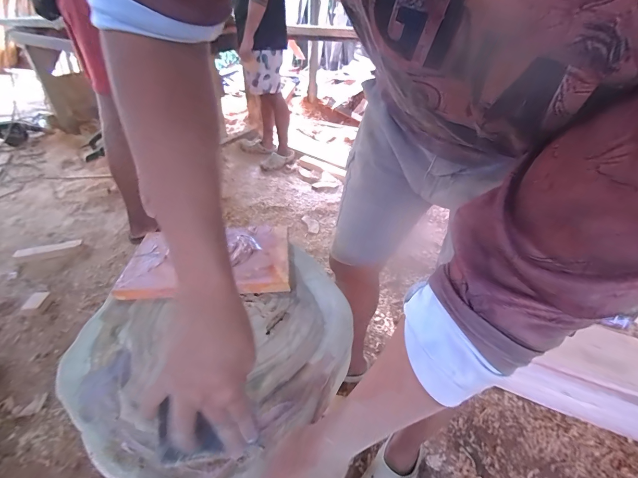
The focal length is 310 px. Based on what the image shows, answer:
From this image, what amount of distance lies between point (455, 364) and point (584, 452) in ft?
3.29

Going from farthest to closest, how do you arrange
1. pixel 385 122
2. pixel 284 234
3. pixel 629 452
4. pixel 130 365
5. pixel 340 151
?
pixel 340 151
pixel 629 452
pixel 284 234
pixel 385 122
pixel 130 365

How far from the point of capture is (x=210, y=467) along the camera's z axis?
12.84 inches

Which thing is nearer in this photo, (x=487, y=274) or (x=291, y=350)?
(x=487, y=274)

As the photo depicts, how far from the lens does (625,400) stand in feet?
2.79

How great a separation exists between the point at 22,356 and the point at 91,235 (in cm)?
64.2

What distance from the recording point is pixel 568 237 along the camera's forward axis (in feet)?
0.54

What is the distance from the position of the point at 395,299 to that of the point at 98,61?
4.910 feet

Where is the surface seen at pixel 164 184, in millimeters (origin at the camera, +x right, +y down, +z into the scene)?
(-130, -46, 264)

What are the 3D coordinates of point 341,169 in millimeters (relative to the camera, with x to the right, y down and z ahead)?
(144, -451, 2028)

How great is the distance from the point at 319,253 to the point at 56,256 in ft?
3.74

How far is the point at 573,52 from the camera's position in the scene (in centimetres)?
13.5

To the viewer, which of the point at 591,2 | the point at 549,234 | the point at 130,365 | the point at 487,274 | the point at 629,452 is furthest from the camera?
the point at 629,452

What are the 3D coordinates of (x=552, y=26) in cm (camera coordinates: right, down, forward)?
(9.7, -8.9, 13.1)

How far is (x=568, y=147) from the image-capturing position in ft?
0.53

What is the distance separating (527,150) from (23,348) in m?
1.41

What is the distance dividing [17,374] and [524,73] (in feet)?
4.51

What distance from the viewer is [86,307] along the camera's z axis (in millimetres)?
1142

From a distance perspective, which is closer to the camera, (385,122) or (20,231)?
(385,122)

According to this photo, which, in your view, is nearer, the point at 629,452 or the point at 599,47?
the point at 599,47

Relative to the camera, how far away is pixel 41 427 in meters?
0.85

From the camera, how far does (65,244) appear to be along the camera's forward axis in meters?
1.41

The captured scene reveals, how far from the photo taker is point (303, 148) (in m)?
2.59
